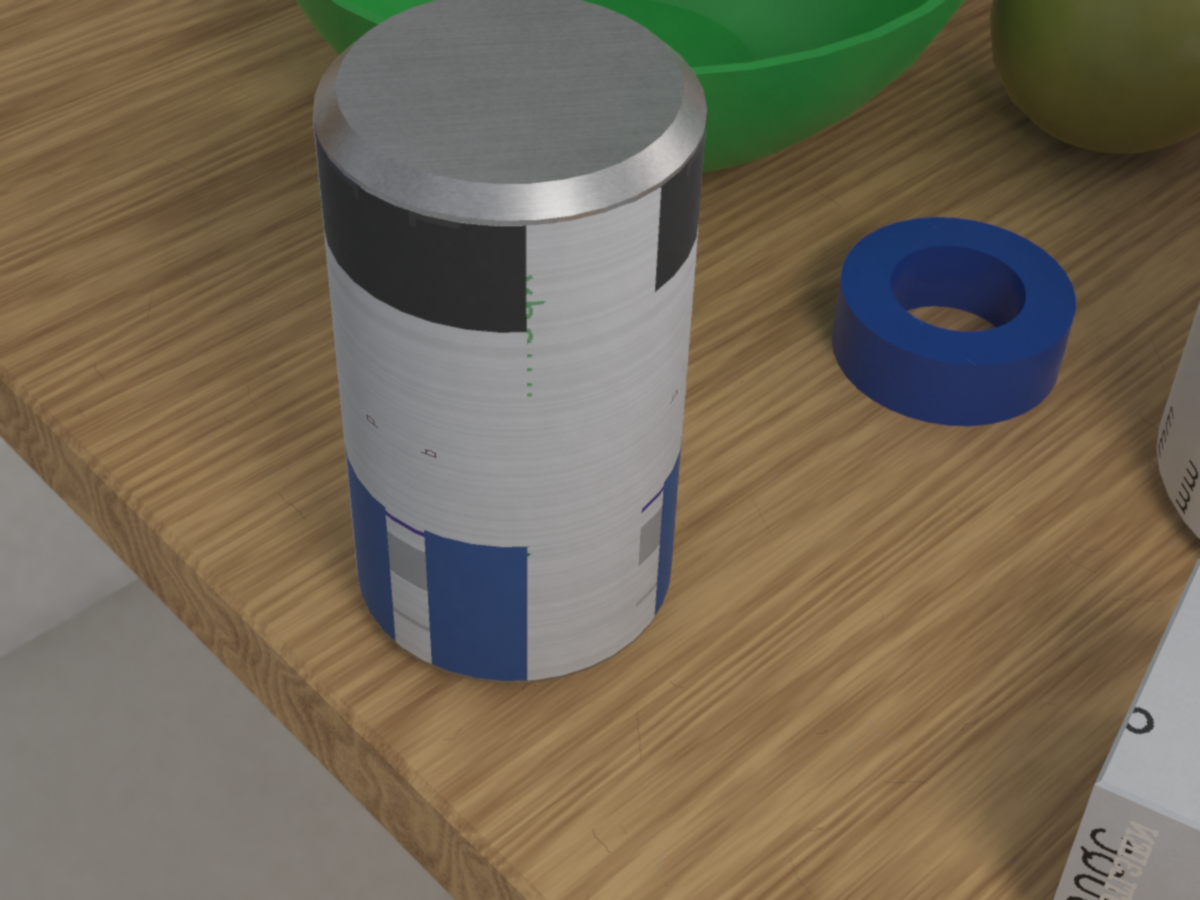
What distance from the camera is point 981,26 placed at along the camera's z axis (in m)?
0.557

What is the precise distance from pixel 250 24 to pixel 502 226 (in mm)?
289

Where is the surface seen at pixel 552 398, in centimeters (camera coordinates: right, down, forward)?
(-0.8, -0.9, 31.4)

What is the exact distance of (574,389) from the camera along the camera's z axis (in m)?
0.314

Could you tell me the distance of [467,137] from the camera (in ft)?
0.971

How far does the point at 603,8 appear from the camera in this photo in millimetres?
326

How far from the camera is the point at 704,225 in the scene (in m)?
0.482

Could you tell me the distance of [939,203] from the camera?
492 mm

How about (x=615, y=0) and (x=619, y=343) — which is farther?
(x=615, y=0)

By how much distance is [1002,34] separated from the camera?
0.491 meters

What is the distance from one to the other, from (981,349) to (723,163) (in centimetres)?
8.5

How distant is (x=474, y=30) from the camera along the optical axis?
1.047 feet

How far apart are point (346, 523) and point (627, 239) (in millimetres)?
130

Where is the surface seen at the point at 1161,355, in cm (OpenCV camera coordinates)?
(13.7, -2.3, 45.0)

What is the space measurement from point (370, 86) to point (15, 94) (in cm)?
25.0

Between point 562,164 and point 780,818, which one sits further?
point 780,818

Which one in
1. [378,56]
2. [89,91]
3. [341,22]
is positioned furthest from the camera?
[89,91]
